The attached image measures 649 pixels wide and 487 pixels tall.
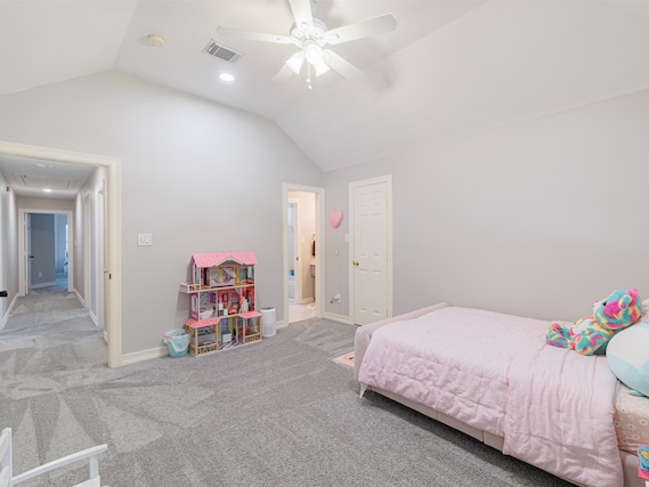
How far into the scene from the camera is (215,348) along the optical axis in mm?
3691

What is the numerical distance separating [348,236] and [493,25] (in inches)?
119

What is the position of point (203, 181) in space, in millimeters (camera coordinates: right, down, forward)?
(-1477, -755, 3885)

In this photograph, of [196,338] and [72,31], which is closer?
[72,31]

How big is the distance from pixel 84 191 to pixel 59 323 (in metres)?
2.60

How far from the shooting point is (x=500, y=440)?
1.77 m

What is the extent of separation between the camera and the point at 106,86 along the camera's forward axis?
3239 mm

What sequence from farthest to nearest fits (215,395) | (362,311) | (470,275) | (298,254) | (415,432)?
(298,254)
(362,311)
(470,275)
(215,395)
(415,432)

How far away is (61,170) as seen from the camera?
5125mm

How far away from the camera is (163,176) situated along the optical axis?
11.8ft

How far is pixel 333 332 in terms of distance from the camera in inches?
171

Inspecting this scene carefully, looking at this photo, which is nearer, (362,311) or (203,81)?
(203,81)

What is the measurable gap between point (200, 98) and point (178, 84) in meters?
0.31

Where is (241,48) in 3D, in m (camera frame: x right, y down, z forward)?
(-0.74, -1.74, 2.81)

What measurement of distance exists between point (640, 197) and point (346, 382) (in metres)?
2.86

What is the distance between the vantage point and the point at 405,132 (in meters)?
3.78

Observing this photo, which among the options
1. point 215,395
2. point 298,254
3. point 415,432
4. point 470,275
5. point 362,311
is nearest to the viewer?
point 415,432

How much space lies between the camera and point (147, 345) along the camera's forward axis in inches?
138

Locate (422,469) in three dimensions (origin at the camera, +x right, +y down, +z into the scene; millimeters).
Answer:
(560, 1283, 1751)

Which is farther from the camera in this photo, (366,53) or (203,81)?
(203,81)

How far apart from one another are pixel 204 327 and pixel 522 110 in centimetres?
408

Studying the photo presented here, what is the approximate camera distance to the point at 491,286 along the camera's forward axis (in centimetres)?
327

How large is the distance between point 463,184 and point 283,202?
2.47 m
